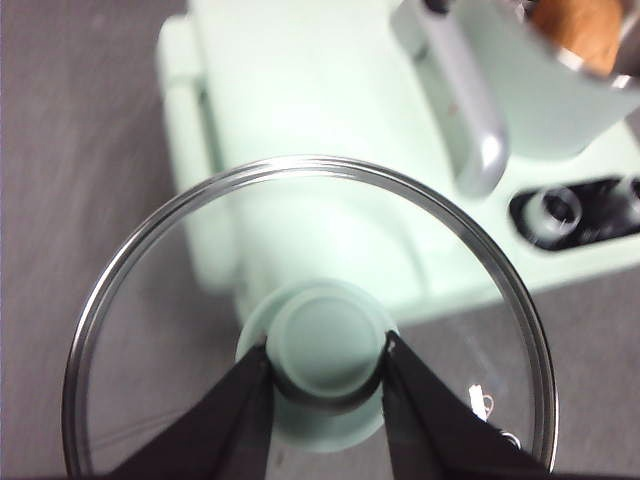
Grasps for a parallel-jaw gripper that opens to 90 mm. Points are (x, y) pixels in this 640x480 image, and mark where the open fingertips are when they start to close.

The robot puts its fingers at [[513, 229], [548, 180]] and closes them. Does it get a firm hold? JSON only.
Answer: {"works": false, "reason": "blocked"}

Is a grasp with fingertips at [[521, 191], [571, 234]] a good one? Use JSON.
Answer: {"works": true}

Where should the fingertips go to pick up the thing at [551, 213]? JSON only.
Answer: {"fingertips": [[500, 206], [589, 224]]}

